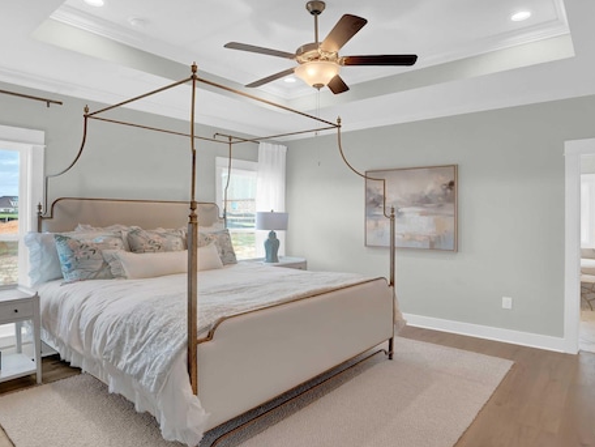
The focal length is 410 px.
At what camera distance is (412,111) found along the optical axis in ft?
15.2

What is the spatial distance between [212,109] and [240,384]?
3.19m

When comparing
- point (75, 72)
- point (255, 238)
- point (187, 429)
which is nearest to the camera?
point (187, 429)

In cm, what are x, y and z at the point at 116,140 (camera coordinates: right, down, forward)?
(-185, -85, 414)

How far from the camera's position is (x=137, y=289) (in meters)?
2.77

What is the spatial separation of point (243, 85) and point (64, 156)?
6.08 ft

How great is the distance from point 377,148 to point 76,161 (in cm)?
337

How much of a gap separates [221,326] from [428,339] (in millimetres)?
2890

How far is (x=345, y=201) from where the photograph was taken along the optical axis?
544 centimetres

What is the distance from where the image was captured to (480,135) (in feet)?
14.3

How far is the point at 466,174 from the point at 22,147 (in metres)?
4.35

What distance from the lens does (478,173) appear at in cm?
439

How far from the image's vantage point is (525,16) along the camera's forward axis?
2.97 metres

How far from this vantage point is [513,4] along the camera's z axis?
9.24 feet

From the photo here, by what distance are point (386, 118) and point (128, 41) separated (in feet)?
9.70

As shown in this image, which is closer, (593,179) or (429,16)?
(429,16)

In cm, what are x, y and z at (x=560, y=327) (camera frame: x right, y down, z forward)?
(251, 99, 394)

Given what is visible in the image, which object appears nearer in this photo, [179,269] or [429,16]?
[429,16]

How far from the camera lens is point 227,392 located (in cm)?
211

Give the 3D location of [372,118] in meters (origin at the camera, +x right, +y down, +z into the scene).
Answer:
(0.90, -1.26, 4.89)

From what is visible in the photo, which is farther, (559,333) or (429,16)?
(559,333)

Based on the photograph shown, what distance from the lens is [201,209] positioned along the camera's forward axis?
4.80m

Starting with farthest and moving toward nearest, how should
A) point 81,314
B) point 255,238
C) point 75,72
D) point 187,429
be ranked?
point 255,238, point 75,72, point 81,314, point 187,429
